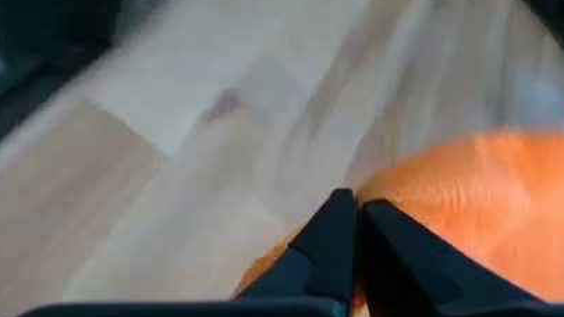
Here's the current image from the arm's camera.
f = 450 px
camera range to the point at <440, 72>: 368 millimeters
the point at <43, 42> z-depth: 197 millimeters
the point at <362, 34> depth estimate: 325 millimeters
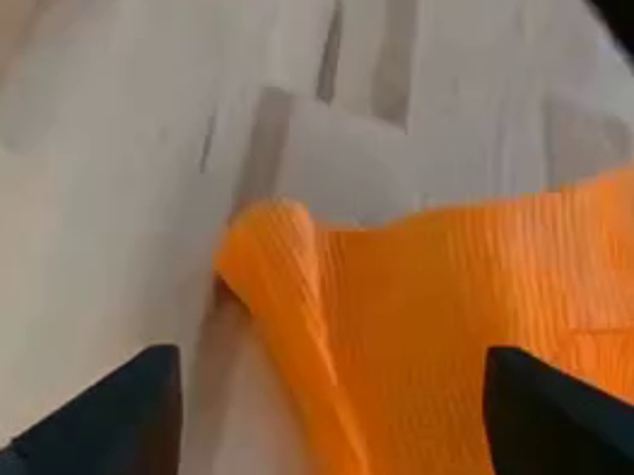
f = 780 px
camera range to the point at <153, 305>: 168 millimeters
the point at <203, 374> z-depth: 163 millimeters
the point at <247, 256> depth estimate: 167 millimeters
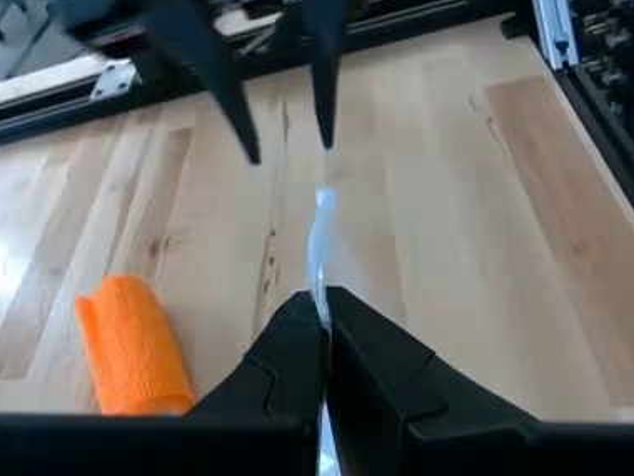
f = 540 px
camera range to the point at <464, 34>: 519 millimeters
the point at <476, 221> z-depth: 364 millimeters
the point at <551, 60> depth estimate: 449 millimeters
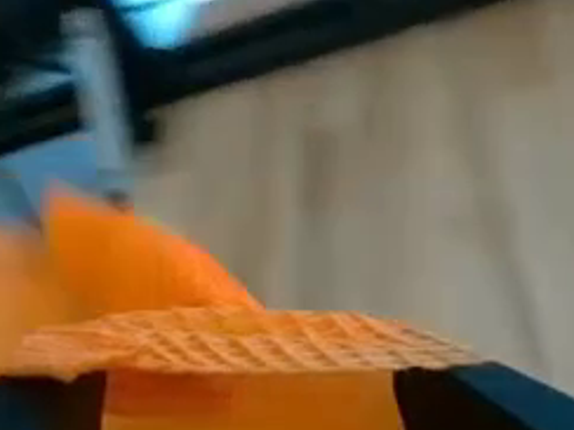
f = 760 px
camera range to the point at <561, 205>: 427 millimeters
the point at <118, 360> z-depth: 94 millimeters
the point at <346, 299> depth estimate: 429 millimeters
